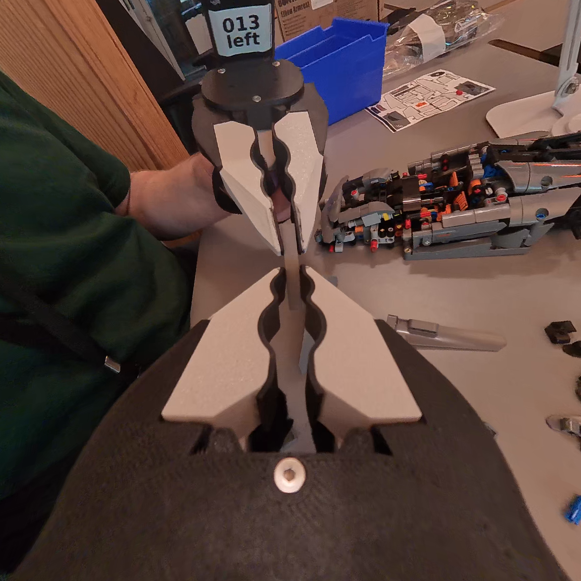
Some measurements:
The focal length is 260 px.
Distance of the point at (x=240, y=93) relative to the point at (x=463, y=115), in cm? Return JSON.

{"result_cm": 37.7}

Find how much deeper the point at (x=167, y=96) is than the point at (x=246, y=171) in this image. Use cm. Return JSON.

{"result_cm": 69.1}

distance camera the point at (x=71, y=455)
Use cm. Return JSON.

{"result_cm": 20.9}

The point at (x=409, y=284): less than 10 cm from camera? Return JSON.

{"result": false}

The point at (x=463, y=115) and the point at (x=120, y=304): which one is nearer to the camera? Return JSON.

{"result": "point at (x=120, y=304)"}

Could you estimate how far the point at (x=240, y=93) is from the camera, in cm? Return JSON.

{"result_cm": 18.2}

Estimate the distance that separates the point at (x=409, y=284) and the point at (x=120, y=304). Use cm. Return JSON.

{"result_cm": 28.3}

